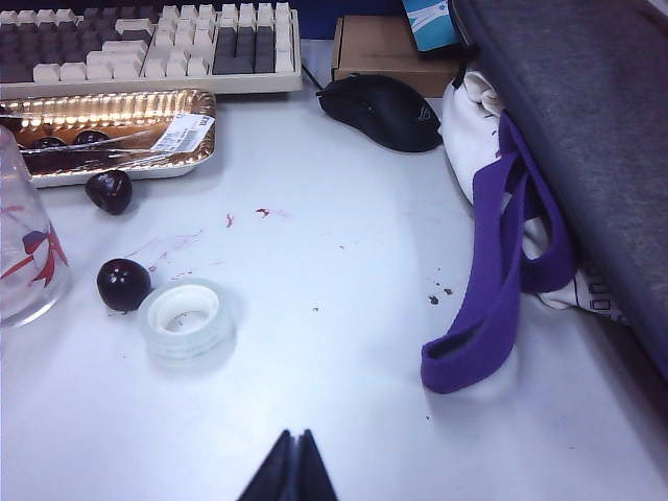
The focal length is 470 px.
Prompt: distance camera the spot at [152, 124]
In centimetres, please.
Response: 39.2 cm

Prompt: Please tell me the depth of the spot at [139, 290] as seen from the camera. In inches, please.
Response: 10.5 in

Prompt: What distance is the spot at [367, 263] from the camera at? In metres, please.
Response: 0.300 m

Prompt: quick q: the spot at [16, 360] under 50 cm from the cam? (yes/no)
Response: yes

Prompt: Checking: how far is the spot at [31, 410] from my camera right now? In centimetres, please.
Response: 22.3 cm

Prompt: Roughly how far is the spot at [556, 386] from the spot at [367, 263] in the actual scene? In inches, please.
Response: 4.9 in

